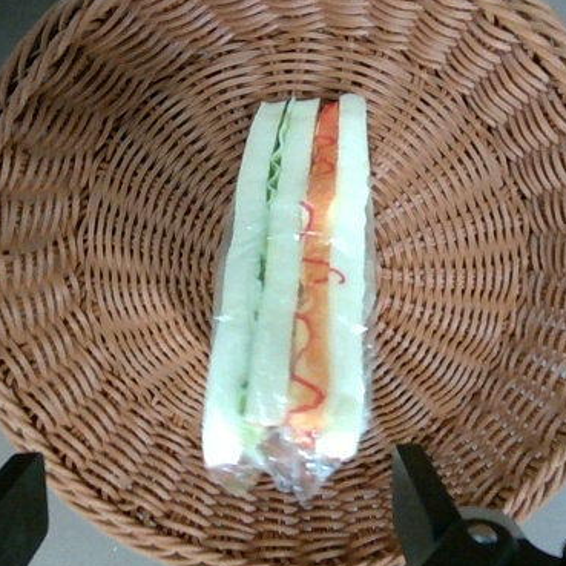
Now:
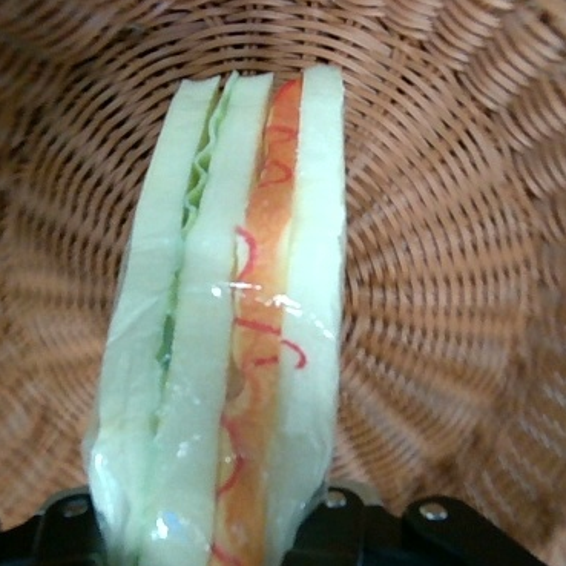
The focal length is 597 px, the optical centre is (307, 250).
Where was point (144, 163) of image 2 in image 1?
[208, 164]
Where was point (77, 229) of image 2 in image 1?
[148, 217]
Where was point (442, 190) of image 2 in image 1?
[451, 191]
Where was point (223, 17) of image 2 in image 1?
[276, 47]
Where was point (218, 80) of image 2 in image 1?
[284, 103]
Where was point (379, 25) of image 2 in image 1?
[403, 56]
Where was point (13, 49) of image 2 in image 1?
[108, 71]
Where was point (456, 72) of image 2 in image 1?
[464, 96]
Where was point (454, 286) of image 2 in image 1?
[459, 269]
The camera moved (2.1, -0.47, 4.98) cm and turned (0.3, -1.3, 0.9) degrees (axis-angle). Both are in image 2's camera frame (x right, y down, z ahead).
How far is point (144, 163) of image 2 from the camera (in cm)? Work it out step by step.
Match in image 1: (208, 164)
Lens distortion: small
Corrected for the turn = (208, 164) rotated by (-0.3, 1.3, -0.9) degrees = (221, 169)
Parallax in x = 221 - 144 = 77 px
Pixels from centre = 221 - 307 = -86 px
Depth = (focal length × move right - pixels from centre × move ahead) / parallax = (597 × 2.1 - (-86) × 4.98) / 77 = (1253.7 - (-428.28)) / 77 = 1681.98 / 77 = 21.8 cm
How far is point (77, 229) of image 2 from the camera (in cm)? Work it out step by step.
Match in image 1: (148, 217)
Lens distortion: small
Corrected for the turn = (148, 217) rotated by (-0.3, 1.3, -0.9) degrees = (162, 223)
Parallax in x = 162 - 77 = 85 px
Pixels from centre = 162 - 307 = -145 px
Depth = (focal length × move right - pixels from centre × move ahead) / parallax = (597 × 2.1 - (-145) × 4.98) / 85 = (1253.7 - (-722.1)) / 85 = 1975.8 / 85 = 23.2 cm
